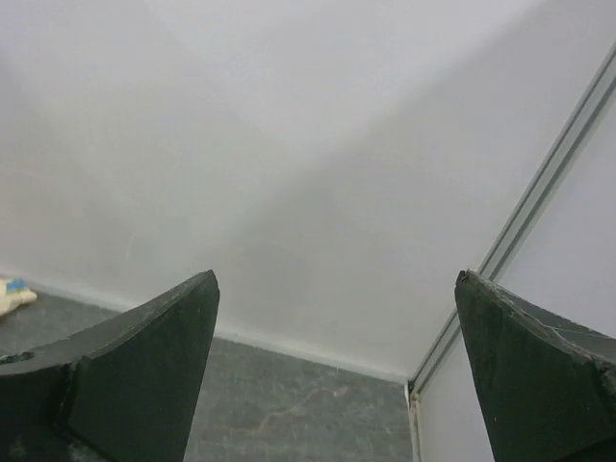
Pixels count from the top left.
(1) Along the viewing direction, how far away is the surface at (45, 370) in cm? Reply in plain English.
Solution: Estimated at 6.7 cm.
(2) Which would the camera see as farther away: the surface at (173, 300) or the surface at (105, 223)? Reply in plain English.
Solution: The farther one is the surface at (105, 223).
(3) Quick one: depth of the surface at (95, 245) in cm? Reply in plain English.
Solution: 79.6 cm from the camera.
(4) Please tell me the depth of the surface at (175, 207) as seen from the camera. Give it in cm. Reply in plain English.
Solution: Estimated at 73.2 cm.
(5) Along the viewing direction, how far away is the surface at (483, 204) in cm? Reply in plain English.
Solution: Maybe 65.3 cm.
